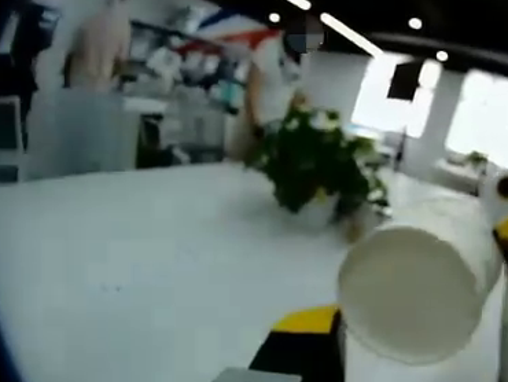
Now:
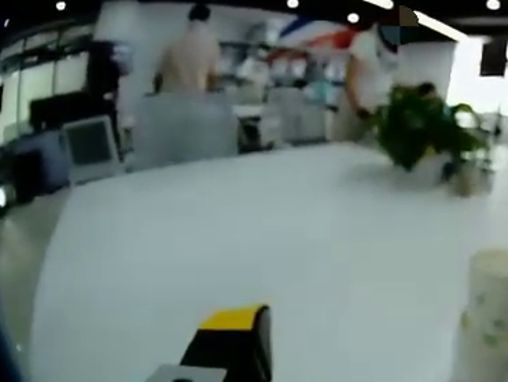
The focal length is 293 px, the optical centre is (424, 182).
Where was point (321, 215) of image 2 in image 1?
[196, 268]
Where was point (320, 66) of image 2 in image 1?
[231, 65]
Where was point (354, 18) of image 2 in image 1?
[276, 18]
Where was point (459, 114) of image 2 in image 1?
[356, 152]
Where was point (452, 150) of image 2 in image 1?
[344, 193]
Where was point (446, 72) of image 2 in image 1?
[355, 88]
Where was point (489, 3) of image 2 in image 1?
[411, 22]
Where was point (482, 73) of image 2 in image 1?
[390, 94]
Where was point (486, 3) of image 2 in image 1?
[408, 21]
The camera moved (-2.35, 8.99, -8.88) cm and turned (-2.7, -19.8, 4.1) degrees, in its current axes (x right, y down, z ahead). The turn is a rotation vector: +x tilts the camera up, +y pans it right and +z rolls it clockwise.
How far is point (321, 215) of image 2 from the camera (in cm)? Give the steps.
Same point in image 1: (196, 268)
Lens distortion: too large to triangulate
Depth ≈ 62.1 cm
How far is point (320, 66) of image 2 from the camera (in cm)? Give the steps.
Same point in image 1: (231, 65)
Lens distortion: too large to triangulate
Depth ≈ 474.1 cm
